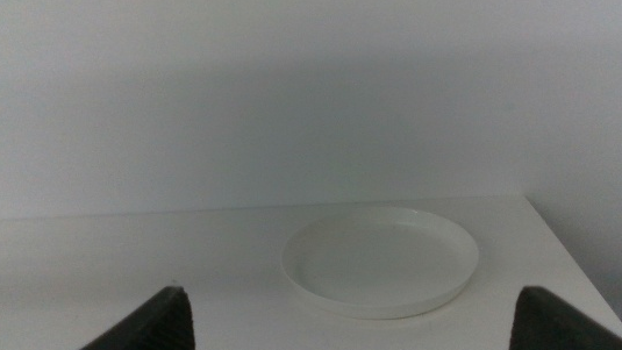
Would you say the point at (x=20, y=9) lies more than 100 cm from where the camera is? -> No
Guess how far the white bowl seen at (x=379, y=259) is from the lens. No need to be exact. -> Around 52 cm.
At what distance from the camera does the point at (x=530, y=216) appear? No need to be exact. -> The camera is 59 cm from the point at (x=530, y=216).
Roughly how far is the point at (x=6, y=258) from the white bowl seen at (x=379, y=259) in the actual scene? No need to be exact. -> The distance is about 41 cm.
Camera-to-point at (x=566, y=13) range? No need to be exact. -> About 56 cm.
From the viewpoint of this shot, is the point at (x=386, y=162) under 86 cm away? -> Yes
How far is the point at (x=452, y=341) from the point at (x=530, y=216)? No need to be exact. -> Estimated: 24 cm.
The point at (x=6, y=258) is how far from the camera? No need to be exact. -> 59 cm from the camera.
